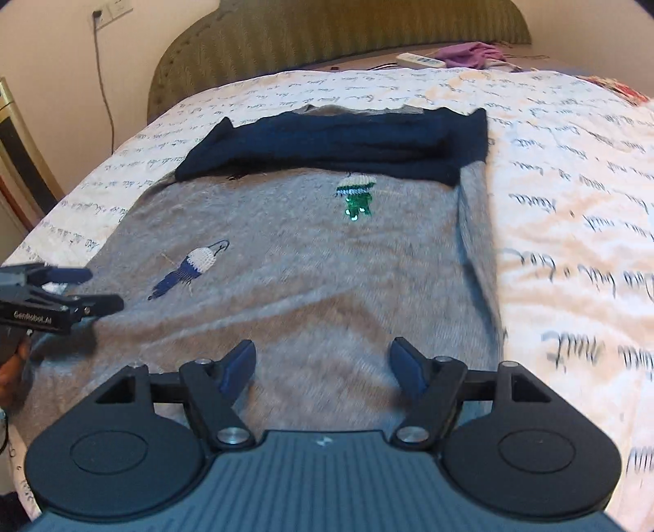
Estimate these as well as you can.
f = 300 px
camera distance the surface at (435, 43) minus the surface at (326, 82) ... 51.3cm.
distance between the surface at (375, 400) and the surface at (351, 11) ... 130.7cm.
measured depth of the surface at (244, 413) ... 14.4cm.
the surface at (375, 400) z-depth ... 13.8cm.
nearer of the surface at (200, 214) and the surface at (351, 11) ... The surface at (200, 214).
